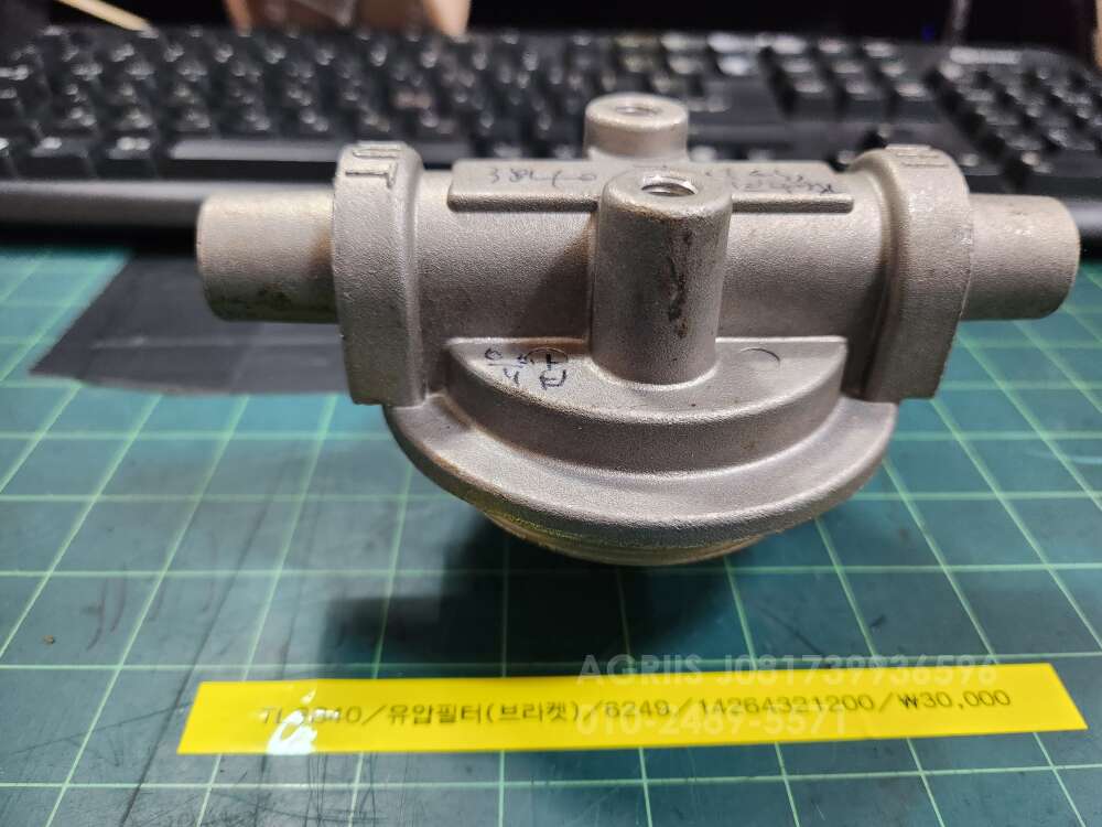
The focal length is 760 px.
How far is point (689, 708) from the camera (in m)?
0.117
